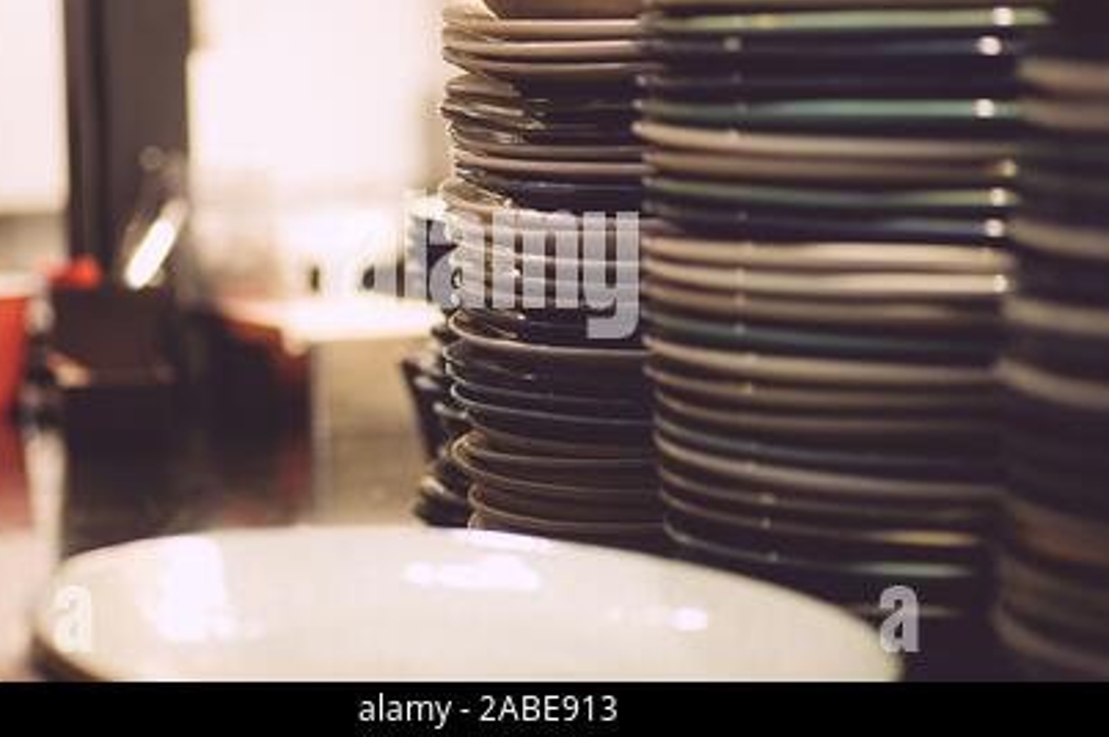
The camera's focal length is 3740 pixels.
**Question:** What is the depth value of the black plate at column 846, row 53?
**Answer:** It's about 6.1 feet away.

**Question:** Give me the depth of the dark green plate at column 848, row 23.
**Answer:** The dark green plate at column 848, row 23 sits about 6.1 feet away.

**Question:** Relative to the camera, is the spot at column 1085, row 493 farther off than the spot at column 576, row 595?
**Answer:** No.

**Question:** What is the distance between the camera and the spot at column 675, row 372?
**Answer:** Its depth is about 6.4 feet.

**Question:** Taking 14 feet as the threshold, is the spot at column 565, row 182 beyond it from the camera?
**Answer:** No.

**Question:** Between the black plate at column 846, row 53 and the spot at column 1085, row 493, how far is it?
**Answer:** Somewhere around 1.0 feet.

